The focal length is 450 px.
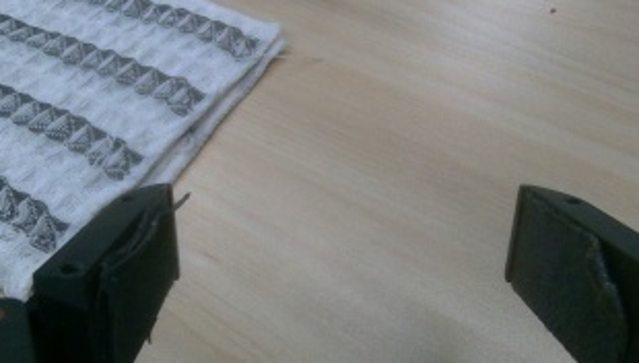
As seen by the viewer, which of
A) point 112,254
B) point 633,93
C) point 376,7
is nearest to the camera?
point 112,254

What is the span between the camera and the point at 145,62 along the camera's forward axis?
0.186 metres

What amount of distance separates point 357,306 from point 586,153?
3.79 inches

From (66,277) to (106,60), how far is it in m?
0.154

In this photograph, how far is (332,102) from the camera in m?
0.175

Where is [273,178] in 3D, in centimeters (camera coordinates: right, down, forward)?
(-1.6, -0.1, 15.7)

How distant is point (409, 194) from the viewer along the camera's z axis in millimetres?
152

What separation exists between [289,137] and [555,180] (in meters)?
0.092

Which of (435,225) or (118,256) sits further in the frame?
(435,225)

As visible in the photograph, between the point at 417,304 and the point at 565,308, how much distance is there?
0.180ft

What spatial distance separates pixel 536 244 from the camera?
90mm

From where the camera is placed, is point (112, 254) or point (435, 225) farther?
point (435, 225)

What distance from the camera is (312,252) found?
0.141 metres

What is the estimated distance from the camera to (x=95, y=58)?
188 millimetres

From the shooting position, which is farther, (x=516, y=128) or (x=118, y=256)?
(x=516, y=128)

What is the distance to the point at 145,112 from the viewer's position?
6.69 inches

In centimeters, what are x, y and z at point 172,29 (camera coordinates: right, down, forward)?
(-6.6, -6.8, 19.7)

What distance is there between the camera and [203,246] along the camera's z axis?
0.470 feet

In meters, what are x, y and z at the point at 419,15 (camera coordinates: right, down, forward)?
(0.044, -0.074, 0.200)

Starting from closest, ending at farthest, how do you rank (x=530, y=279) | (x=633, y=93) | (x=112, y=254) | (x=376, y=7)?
(x=112, y=254)
(x=530, y=279)
(x=633, y=93)
(x=376, y=7)

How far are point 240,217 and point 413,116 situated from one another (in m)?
0.074

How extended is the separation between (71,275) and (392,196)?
10.9 cm

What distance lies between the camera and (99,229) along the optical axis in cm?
7.3
